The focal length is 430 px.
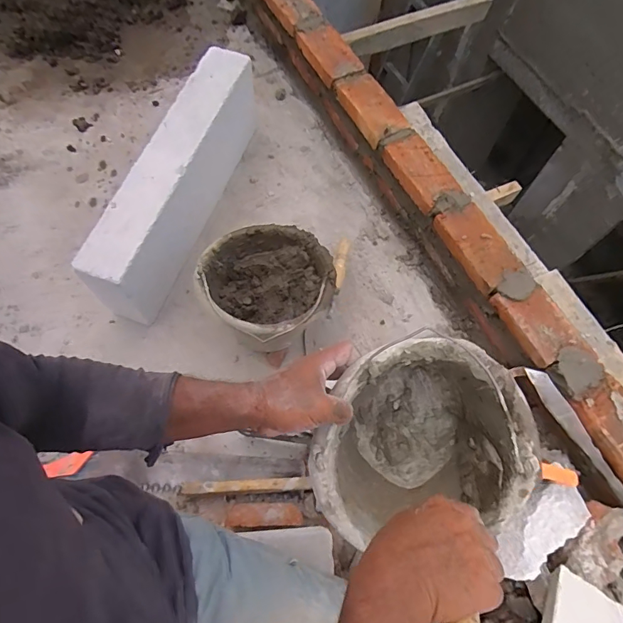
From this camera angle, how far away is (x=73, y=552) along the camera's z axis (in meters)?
0.254

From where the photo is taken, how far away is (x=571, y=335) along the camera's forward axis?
30.48 inches

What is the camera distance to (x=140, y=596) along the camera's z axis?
35.6cm

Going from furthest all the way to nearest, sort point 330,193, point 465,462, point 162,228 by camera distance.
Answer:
point 330,193
point 162,228
point 465,462

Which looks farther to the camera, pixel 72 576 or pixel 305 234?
pixel 305 234

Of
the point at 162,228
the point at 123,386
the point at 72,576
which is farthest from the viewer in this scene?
the point at 162,228

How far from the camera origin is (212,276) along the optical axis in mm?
814

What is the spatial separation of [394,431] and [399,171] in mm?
579

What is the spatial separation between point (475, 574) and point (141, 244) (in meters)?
0.699

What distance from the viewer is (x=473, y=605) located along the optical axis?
33.7 cm

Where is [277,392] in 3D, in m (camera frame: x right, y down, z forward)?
(-0.034, 0.080, 0.424)

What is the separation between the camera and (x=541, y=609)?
669 millimetres

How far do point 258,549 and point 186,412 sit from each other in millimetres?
244

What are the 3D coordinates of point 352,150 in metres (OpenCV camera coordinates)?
(0.098, -0.388, 1.071)

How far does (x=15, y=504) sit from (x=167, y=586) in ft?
0.834

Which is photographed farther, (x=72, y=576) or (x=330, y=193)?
(x=330, y=193)

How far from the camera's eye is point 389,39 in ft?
7.143

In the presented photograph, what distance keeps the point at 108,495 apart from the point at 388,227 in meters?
0.811

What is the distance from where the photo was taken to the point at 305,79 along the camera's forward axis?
117.9 centimetres

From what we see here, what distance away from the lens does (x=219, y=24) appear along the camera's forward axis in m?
1.296

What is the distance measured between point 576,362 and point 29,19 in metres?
1.618

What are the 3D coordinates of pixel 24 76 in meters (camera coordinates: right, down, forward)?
(-0.780, -0.638, 1.183)

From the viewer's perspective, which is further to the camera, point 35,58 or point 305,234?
point 35,58
